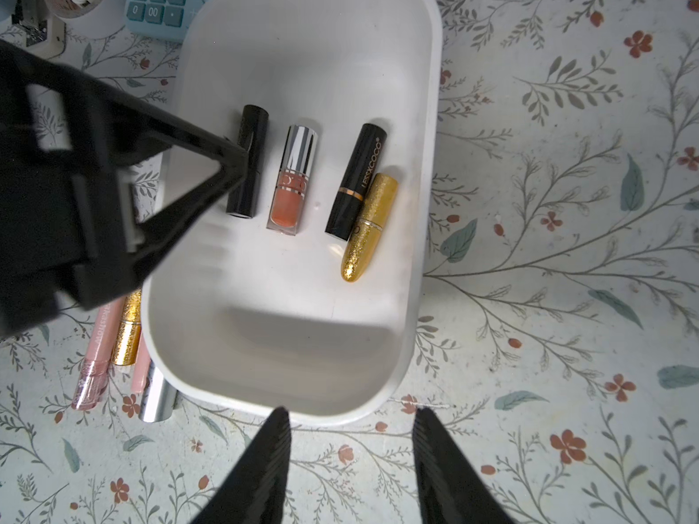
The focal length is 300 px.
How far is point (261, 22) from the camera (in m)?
0.213
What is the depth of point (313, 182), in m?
0.238
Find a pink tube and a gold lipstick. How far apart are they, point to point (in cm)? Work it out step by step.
Pink tube: pixel (92, 384), depth ≈ 25.4 cm
Gold lipstick: pixel (373, 215), depth ≈ 21.1 cm
Offset across the image ≈ 26.9 cm
Depth offset = 25.4 − 21.1 = 4.3 cm
Total distance = √(offset across the image² + depth offset²) = √(26.9² + 4.3²) = 27.2 cm
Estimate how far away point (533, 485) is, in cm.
19.3
